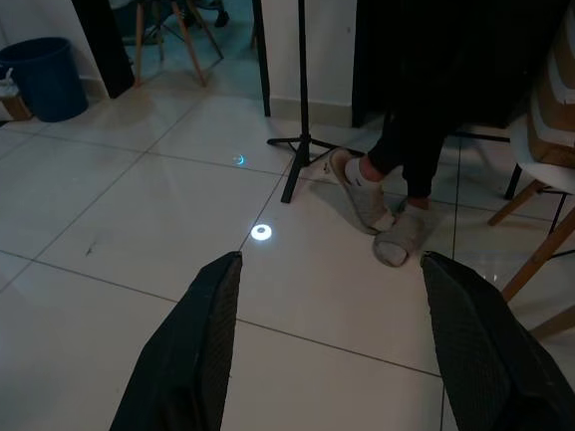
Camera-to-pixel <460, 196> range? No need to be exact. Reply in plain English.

Pixel <460, 196> appears at a camera distance of 46 inches.

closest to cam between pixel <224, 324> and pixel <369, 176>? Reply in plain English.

In the comparison between pixel <224, 324> and pixel <369, 176>, the closer to the camera is pixel <224, 324>.

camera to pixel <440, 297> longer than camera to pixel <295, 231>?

No

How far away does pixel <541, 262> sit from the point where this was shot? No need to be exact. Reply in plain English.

Pixel <541, 262> lies at roughly 30 inches from the camera.

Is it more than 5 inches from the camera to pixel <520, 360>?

No

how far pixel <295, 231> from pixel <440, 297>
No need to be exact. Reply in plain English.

The real-world distance between pixel <295, 231> and pixel <440, 297> is approximately 40 inches.

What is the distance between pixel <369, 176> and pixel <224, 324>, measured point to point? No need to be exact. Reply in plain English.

The distance from pixel <369, 176> to pixel <224, 324> is 37 inches.

